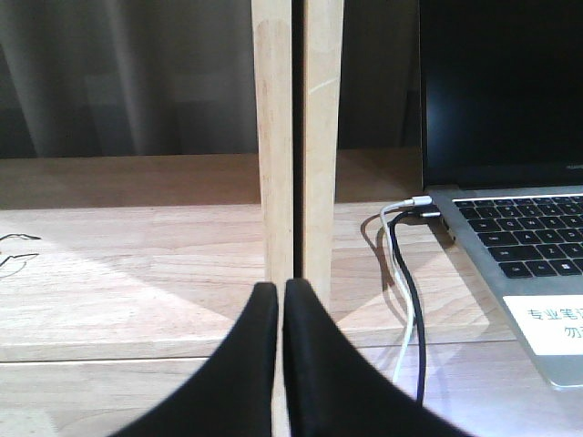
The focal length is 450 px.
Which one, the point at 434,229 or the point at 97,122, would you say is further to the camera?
the point at 97,122

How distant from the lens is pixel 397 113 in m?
0.63

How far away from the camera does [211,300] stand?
33.3 cm

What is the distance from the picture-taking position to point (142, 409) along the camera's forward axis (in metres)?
0.34

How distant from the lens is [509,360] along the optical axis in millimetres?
326

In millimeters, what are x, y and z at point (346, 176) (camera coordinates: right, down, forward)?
(74, -27, 506)

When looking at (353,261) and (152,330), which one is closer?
(152,330)

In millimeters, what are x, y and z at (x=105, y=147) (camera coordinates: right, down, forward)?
(-258, -77, 664)

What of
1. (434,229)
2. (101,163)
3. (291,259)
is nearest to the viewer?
(291,259)

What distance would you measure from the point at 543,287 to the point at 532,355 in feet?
0.22

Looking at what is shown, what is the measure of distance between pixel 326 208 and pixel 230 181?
25.2 cm

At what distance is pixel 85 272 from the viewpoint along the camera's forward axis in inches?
14.42

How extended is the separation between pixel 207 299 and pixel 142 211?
154 millimetres

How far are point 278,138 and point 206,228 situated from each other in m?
0.20

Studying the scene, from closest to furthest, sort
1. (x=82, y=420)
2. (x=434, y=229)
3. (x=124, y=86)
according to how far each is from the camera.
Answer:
(x=82, y=420) < (x=434, y=229) < (x=124, y=86)

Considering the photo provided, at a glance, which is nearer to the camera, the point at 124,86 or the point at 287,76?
the point at 287,76

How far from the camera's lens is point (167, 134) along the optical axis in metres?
0.66

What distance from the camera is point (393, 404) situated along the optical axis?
65 mm

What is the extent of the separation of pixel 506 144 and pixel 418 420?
0.45 metres

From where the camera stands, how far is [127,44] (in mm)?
597

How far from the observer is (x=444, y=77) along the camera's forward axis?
44.0 cm

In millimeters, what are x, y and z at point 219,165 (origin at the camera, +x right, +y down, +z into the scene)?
(-72, -42, 535)

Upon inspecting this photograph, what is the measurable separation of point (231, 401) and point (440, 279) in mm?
317
